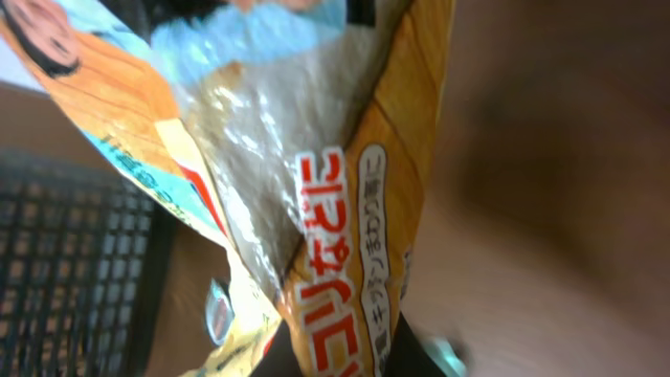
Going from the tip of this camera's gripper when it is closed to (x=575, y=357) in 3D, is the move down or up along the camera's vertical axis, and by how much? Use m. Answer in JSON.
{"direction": "down", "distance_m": 0.059}

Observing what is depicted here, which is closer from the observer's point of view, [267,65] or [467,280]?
[267,65]

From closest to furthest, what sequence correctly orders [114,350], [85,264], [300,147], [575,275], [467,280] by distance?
1. [300,147]
2. [575,275]
3. [467,280]
4. [85,264]
5. [114,350]

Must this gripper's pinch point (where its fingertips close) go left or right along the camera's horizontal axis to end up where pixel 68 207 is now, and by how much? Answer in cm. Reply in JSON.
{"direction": "left", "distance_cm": 34.3}

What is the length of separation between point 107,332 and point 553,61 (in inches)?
24.43

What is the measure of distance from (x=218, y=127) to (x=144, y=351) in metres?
0.613

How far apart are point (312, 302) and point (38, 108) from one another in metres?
0.986

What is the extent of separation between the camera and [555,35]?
0.222 metres

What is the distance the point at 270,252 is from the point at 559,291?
0.664ft

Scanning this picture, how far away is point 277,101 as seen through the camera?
0.199 ft

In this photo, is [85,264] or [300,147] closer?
[300,147]

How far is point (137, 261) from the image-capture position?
51.2 centimetres

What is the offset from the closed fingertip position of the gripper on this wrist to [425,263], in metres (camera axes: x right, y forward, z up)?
(0.071, 0.160, -0.023)

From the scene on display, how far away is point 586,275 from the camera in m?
0.189

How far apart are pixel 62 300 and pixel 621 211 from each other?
0.592 m

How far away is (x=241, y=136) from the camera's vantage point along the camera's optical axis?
2.46 inches

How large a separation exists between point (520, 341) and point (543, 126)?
13.6 centimetres

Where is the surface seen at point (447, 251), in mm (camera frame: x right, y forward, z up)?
(84, 245, -47)

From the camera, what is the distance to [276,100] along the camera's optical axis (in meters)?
0.061

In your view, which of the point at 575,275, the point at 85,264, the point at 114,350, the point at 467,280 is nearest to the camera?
the point at 575,275

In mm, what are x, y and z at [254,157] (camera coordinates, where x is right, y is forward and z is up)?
(-14, 62, 5)

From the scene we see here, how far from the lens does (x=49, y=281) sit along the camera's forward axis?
1.414ft

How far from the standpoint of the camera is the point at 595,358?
0.180 metres

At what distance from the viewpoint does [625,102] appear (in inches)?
7.50

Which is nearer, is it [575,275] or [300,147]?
[300,147]

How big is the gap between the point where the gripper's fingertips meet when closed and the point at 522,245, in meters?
0.169

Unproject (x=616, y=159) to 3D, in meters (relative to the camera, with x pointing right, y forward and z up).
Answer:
(0.160, 0.189, 0.015)
